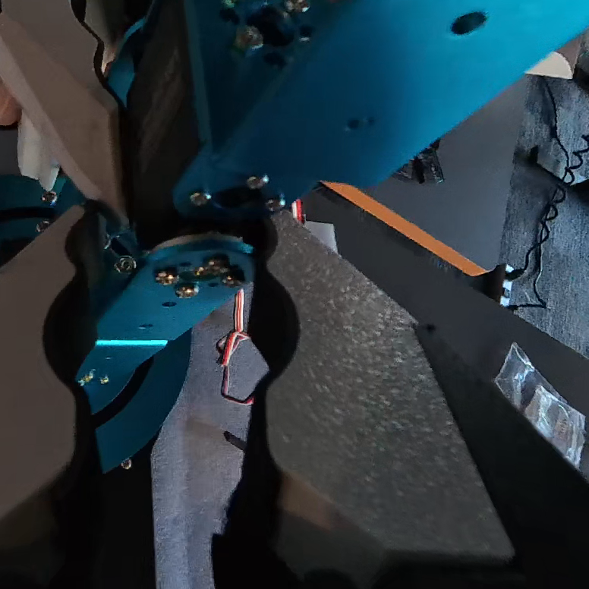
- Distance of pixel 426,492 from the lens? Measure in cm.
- about 8 centimetres
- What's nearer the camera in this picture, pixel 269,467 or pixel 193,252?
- pixel 269,467
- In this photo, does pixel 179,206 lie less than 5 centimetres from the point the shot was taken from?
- no
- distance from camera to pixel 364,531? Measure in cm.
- about 7 centimetres
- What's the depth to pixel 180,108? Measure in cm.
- about 10 centimetres
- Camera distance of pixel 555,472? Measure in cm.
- about 8 centimetres
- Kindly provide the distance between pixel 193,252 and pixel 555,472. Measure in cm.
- about 7 centimetres
